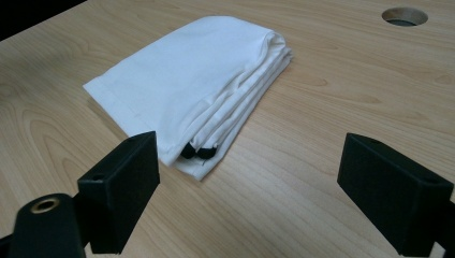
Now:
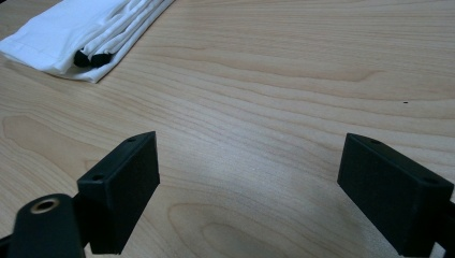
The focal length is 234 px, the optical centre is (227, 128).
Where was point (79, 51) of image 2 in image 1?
[189, 143]
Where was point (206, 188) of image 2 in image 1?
out of view
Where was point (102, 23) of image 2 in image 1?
[210, 101]
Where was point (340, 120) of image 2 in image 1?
out of view
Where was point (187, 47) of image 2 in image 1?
[307, 163]
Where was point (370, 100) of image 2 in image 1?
out of view
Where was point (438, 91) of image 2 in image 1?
out of view
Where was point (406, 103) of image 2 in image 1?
out of view
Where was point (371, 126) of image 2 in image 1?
out of view
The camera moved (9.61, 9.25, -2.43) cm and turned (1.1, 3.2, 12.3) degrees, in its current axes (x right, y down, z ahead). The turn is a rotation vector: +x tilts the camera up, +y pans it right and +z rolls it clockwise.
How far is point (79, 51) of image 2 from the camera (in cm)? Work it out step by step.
Same point in image 1: (189, 143)
Lens distortion: small
Without the rotation = (189, 143) rotated by (-1.1, -3.2, -12.3) degrees = (180, 157)
Shift in y = 157 - 51 = 106 px
Pixels from centre = 157 - 128 = 29 px
Depth = (focal length * move down - pixels from centre * move ahead) / shift = (234 * 9.25 - 29 * (-2.43)) / 106 = (2164.5 - (-70.47)) / 106 = 2234.97 / 106 = 21.1 cm
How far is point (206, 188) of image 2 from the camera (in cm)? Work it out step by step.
Same point in image 1: out of view, so can't triangulate
Depth ≈ 12.4 cm
